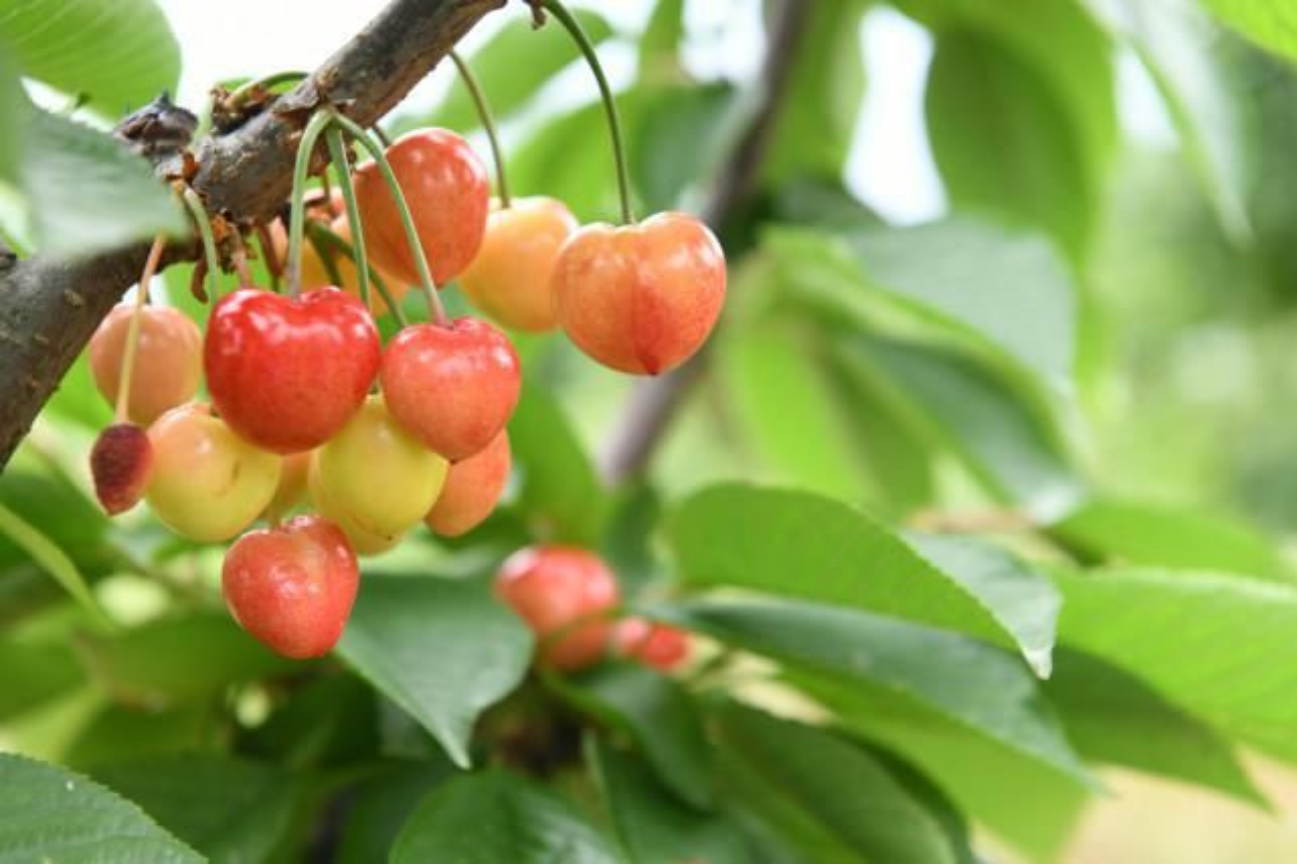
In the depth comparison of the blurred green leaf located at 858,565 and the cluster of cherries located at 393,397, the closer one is the cluster of cherries.
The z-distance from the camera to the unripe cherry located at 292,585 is 322 millimetres.
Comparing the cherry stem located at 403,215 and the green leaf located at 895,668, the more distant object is the green leaf.
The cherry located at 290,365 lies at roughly 305 millimetres from the camera.
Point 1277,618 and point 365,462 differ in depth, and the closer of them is point 365,462.
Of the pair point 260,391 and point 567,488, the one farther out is point 567,488.
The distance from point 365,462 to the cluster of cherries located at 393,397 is 10 millimetres.
